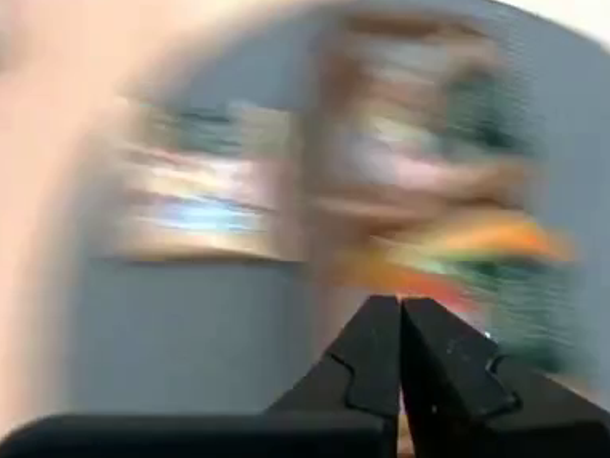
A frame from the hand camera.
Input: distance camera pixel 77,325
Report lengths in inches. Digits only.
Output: 7.9
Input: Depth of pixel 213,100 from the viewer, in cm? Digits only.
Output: 24.8
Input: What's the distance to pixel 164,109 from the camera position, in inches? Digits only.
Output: 9.5
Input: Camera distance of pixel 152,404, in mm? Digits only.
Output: 190
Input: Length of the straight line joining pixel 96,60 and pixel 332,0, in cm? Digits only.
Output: 12.8
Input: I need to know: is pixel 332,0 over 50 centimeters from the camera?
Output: no
